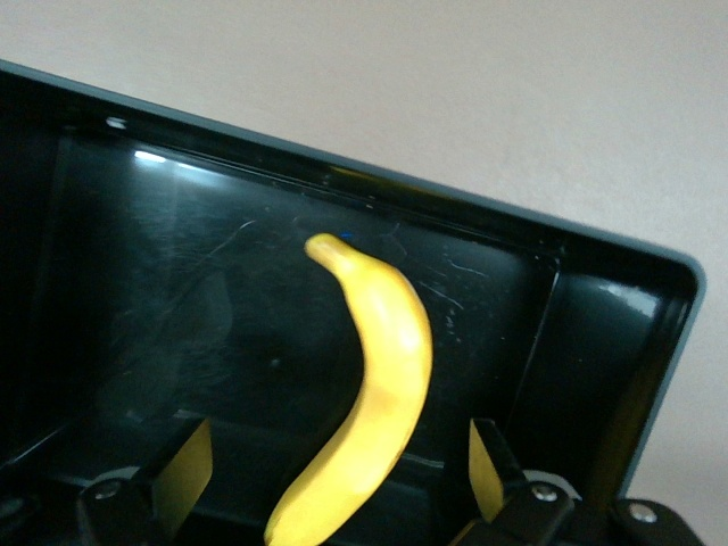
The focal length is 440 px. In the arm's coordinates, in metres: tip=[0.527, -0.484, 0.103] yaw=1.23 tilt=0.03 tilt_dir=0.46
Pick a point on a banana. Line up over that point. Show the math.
Banana: pixel (371, 422)
Spot straight below the gripper: (346, 360)
Offset right in the image ≈ 0.014 m
Offset up in the image ≈ -0.022 m
Image right, in the arm's axes = (cos(yaw), sin(yaw)) = (cos(1.23), sin(1.23)) = (0.334, 0.942)
Image up, in the arm's axes = (-sin(yaw), cos(yaw)) = (-0.942, 0.334)
Move = offset right * image right + offset up * image up = 0.014 * (0.334, 0.942) + (-0.022) * (-0.942, 0.334) = (0.025, 0.006) m
Goal = tip + move = (0.527, -0.484) + (0.025, 0.006) = (0.552, -0.478) m
Length of the move = sqrt(0.025^2 + 0.006^2) = 0.026 m
Already lined up (within 0.02 m)? 0.026 >= 0.02, so no
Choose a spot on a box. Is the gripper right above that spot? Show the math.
Box: pixel (172, 297)
Spot straight below the gripper: (346, 360)
Offset right in the image ≈ -0.104 m
Offset up in the image ≈ 0.041 m
Image right, in the arm's axes = (cos(yaw), sin(yaw)) = (cos(1.23), sin(1.23)) = (0.334, 0.942)
Image up, in the arm's axes = (-sin(yaw), cos(yaw)) = (-0.942, 0.334)
Move = offset right * image right + offset up * image up = -0.104 * (0.334, 0.942) + 0.041 * (-0.942, 0.334) = (-0.073, -0.084) m
Goal = tip + move = (0.527, -0.484) + (-0.073, -0.084) = (0.454, -0.568) m
Length of the move = sqrt((-0.073)^2 + (-0.084)^2) = 0.111 m
Lined up (within 0.02 m)? 0.111 >= 0.02, so no
